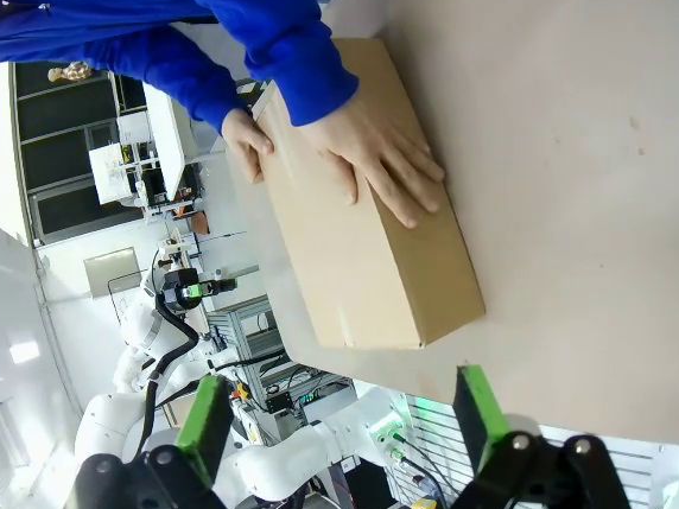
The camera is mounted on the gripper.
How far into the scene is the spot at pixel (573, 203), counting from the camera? 33 cm
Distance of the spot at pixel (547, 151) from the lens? 34 cm
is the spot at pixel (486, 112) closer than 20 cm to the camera nope
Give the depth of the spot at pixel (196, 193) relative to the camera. 501 cm
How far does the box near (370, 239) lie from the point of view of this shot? 44 cm
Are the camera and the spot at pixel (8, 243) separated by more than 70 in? yep
